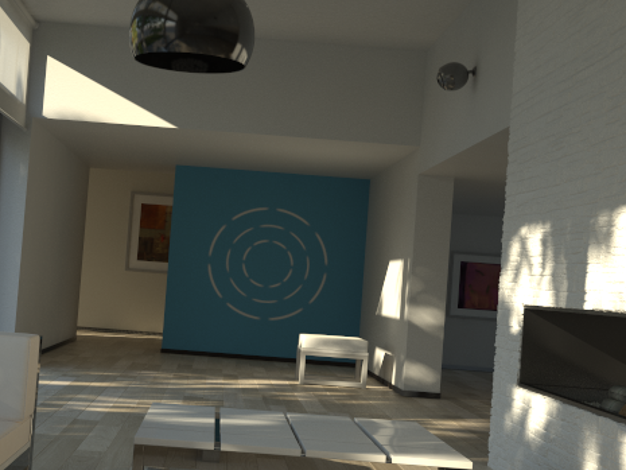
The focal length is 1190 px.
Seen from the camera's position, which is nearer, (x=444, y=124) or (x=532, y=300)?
(x=532, y=300)

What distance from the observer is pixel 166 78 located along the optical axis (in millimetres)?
10463

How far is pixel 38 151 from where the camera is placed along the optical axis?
1083cm

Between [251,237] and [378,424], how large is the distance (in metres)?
8.69

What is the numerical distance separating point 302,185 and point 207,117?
362 cm

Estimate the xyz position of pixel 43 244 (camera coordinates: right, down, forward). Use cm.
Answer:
(-265, 9, 1160)

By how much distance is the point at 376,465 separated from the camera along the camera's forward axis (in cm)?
432

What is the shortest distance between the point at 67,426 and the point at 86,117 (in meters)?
4.30

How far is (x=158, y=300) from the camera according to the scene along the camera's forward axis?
1760 centimetres

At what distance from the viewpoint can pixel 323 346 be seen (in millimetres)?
10999

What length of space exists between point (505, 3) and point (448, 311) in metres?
7.85

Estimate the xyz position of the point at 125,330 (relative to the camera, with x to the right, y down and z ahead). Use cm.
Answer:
(-277, 142, 1754)

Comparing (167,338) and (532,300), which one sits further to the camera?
(167,338)

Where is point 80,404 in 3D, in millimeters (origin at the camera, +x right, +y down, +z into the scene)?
(-1541, 1123, 7818)

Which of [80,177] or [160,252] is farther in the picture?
[160,252]

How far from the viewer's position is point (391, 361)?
11367 millimetres

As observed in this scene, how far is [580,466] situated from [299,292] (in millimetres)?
9069

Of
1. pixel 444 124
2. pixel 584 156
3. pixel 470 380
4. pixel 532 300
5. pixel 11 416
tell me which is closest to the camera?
pixel 11 416

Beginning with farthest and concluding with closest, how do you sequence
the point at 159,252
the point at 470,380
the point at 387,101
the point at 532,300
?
the point at 159,252 > the point at 470,380 > the point at 387,101 > the point at 532,300

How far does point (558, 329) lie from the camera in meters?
6.09

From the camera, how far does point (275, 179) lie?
14.0m

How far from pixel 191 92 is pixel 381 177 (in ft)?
10.5

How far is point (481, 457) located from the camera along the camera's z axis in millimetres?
6887
